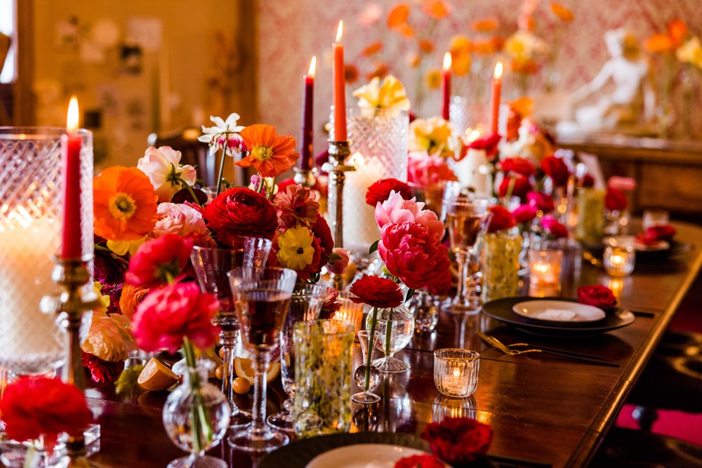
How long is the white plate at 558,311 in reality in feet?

0.5 ft

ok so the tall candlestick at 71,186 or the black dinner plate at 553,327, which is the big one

the black dinner plate

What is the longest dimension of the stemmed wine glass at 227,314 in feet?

0.7 ft

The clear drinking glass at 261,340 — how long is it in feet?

0.7 ft

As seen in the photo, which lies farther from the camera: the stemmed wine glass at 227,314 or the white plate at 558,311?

the white plate

